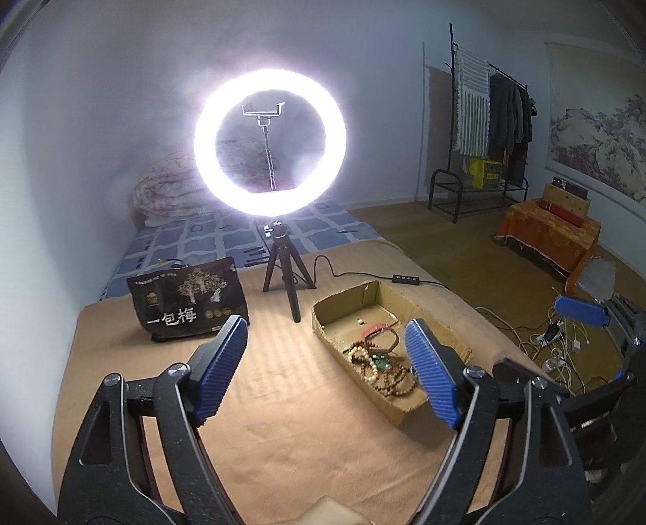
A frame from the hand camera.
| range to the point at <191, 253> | 31 inches. |
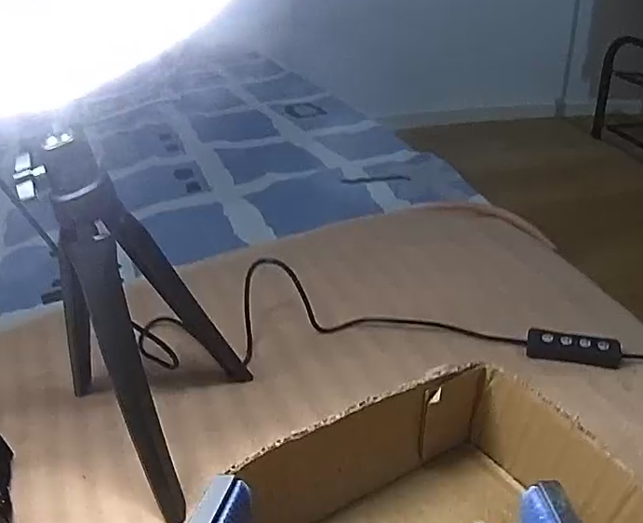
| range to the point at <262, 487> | 9 inches. |
